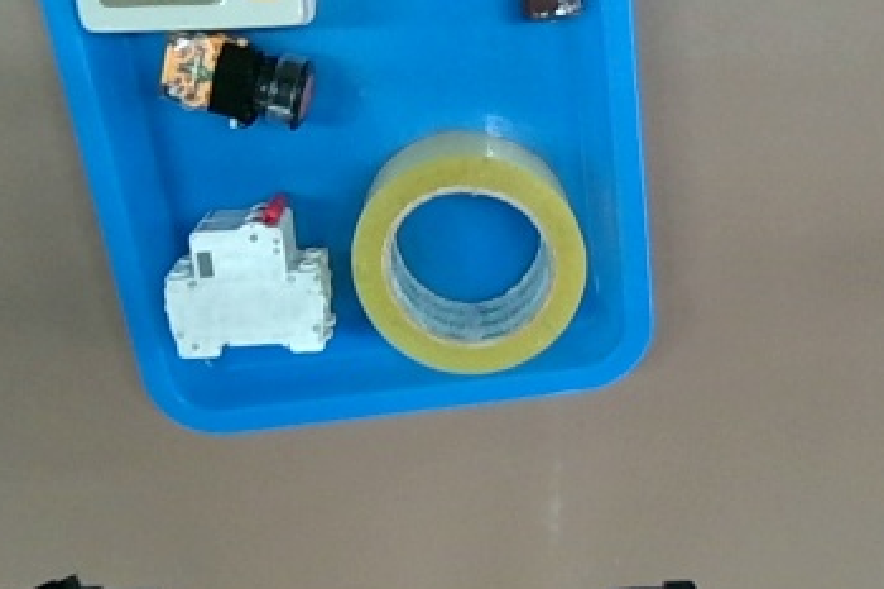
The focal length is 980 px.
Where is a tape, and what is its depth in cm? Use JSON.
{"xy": [450, 334], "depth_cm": 48.6}
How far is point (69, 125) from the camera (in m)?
0.488
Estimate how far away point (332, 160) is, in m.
0.496
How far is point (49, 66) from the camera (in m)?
0.478
